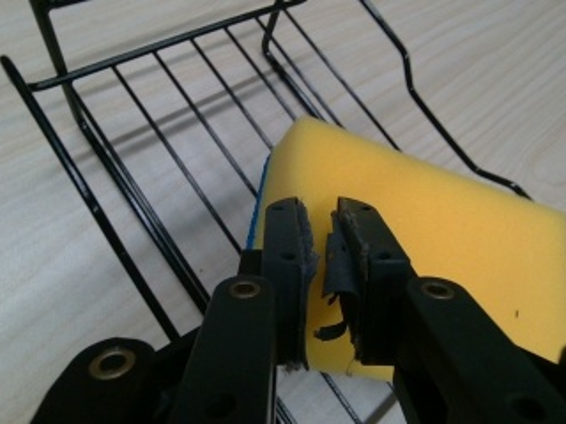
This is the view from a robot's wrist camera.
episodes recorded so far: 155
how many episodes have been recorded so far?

155 episodes have been recorded so far.

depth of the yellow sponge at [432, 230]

107 mm

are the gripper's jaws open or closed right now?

they look closed or very nearly closed, with just a narrow gap between the tips.

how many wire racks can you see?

there's one wire rack.

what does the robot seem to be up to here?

it looks like it's putting a sponge in a wire rack or taking it out.

